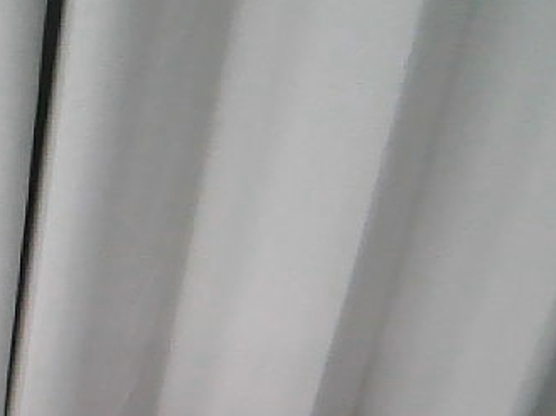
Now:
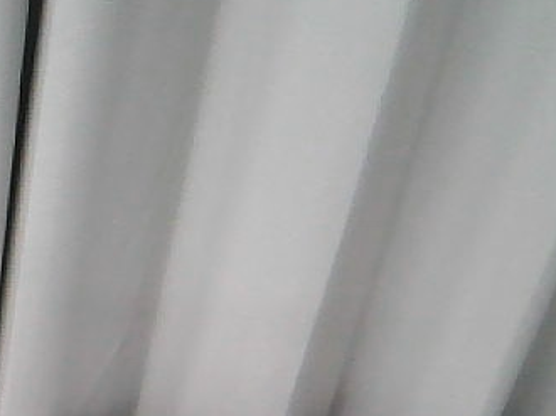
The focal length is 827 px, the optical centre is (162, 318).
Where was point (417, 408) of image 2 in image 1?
out of view
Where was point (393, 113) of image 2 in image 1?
[396, 165]
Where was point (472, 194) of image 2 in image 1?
[478, 242]
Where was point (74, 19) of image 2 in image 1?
[84, 81]
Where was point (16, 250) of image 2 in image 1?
[27, 303]
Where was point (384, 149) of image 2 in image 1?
[389, 199]
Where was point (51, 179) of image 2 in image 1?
[62, 234]
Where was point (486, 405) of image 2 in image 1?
out of view
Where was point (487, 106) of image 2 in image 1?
[490, 157]
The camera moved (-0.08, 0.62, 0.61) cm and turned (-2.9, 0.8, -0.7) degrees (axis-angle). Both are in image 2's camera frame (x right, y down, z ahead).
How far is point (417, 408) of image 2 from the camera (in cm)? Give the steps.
In image 1: out of view, so can't triangulate
Depth by eye: about 70.0 cm
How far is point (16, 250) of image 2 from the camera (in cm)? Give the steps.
In image 1: (27, 303)
Lens distortion: small
Corrected for the turn = (27, 303) rotated by (2.9, -0.8, 0.7) degrees = (15, 259)
Shift in y = 259 - 250 = 9 px, too small to triangulate
Depth by eye: about 57.7 cm
